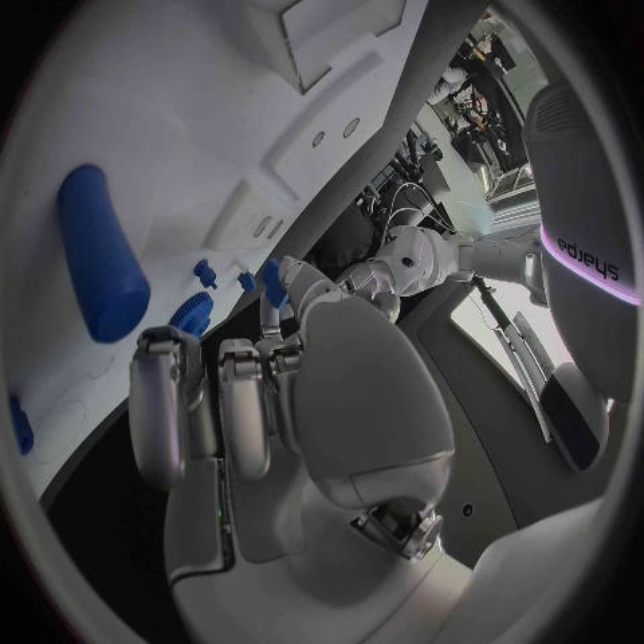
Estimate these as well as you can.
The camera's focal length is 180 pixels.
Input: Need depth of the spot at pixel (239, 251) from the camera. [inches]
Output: approx. 7.1 in
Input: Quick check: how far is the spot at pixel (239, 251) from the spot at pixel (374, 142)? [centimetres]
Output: approx. 30.0 cm
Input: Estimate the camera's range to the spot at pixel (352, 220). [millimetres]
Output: approx. 1254 mm
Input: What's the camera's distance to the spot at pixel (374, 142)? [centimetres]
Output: approx. 26.9 cm
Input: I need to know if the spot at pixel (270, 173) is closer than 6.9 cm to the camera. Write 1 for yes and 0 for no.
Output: 0
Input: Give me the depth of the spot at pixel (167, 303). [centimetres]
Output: approx. 11.6 cm
